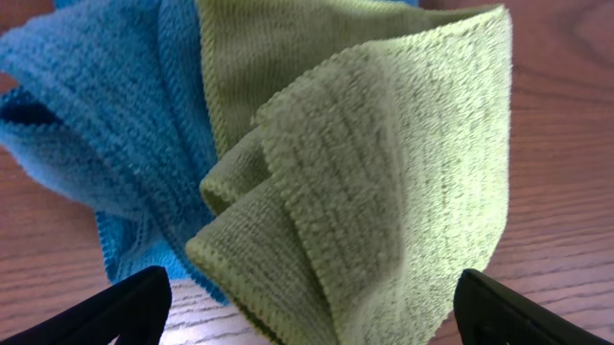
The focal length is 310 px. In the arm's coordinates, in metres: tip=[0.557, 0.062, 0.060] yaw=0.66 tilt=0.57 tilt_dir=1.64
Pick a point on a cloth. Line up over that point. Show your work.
Cloth: pixel (106, 127)
Spot straight below the gripper: (306, 283)
Error right in the image ≈ -0.059 m
Error up in the image ≈ 0.047 m
Image right, in the arm's axes = (cos(yaw), sin(yaw)) = (cos(0.66), sin(0.66)) = (0.790, 0.613)
Image up, in the arm's axes = (-sin(yaw), cos(yaw)) = (-0.613, 0.790)
Move = error right * image right + error up * image up = -0.059 * (0.790, 0.613) + 0.047 * (-0.613, 0.790) = (-0.075, 0.001) m
Target = tip + move = (0.557, 0.062) + (-0.075, 0.001) = (0.482, 0.063) m
Distance to move = sqrt((-0.075)^2 + 0.001^2) = 0.075 m
Lined up before moving (within 0.02 m)? 0.075 >= 0.02, so no
